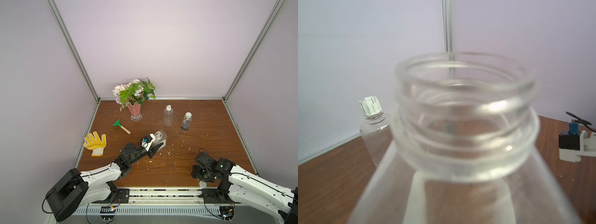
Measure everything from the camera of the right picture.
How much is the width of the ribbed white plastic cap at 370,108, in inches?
Approximately 1.3 inches.
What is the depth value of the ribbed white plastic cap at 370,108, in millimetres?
Somewhere near 278 millimetres.
